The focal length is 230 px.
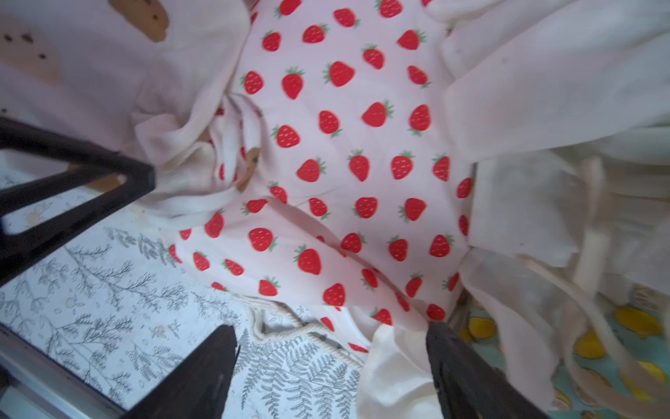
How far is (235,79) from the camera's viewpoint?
18.2 centimetres

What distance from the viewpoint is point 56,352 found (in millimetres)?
237

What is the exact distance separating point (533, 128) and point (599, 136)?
26mm

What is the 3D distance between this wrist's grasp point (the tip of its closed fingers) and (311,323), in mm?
163

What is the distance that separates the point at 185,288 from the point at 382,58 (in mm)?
273

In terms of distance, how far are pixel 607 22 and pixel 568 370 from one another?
0.181 m

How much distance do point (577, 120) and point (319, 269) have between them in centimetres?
15.6

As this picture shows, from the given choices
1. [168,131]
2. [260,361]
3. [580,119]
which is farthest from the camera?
[260,361]

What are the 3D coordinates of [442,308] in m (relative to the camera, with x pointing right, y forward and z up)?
(0.091, 0.192, -0.077)

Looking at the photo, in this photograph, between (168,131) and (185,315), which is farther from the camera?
(185,315)

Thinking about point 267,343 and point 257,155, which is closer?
point 257,155

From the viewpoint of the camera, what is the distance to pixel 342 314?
185mm

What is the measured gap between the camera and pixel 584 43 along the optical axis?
0.099 m

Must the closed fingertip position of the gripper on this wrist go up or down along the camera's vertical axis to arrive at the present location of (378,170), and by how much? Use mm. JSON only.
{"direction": "up", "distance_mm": 77}

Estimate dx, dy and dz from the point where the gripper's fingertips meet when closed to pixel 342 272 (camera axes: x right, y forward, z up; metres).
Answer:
(0.007, 0.071, 0.008)

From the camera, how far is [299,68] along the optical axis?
0.172 metres

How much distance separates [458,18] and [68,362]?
45.8 cm

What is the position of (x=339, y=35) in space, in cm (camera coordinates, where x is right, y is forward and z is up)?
(0.6, 17.3, 11.9)

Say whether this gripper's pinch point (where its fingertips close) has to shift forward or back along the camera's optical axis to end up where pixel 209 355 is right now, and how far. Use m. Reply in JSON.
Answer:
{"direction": "back", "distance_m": 0.018}

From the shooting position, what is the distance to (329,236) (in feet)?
0.610

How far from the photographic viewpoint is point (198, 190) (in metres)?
0.168

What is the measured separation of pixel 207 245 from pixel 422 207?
0.161m

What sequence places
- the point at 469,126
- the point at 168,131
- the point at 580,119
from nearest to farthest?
the point at 580,119 → the point at 469,126 → the point at 168,131

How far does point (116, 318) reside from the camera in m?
0.241

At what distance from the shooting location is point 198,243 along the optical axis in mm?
174

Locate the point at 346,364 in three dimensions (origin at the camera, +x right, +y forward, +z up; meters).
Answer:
(0.015, 0.241, -0.149)

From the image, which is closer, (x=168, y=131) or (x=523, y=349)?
(x=523, y=349)
